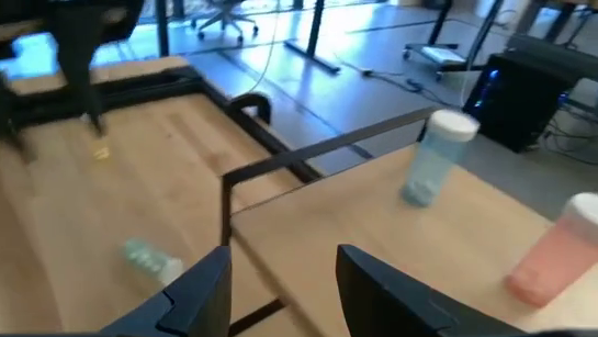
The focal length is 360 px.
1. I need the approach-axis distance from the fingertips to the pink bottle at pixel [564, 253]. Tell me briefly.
Roughly 55 mm ahead of the tips.
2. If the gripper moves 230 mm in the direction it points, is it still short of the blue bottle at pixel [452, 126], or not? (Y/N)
N
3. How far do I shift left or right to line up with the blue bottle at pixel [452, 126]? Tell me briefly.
106 mm right, more or less.
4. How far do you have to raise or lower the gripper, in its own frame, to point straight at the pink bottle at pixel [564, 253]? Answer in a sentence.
The up/down offset of the pink bottle at pixel [564, 253] from the tool axis, in the gripper's frame, is 29 mm down.
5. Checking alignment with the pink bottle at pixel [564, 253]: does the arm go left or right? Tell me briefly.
Confirmed: right.
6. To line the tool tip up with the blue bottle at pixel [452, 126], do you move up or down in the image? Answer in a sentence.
Shift up, then it points at the blue bottle at pixel [452, 126].
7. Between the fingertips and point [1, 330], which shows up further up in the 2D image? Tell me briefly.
The fingertips are further up in the 2D image.
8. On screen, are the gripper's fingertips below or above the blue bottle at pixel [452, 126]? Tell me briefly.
In the image, the gripper's fingertips are below the blue bottle at pixel [452, 126].
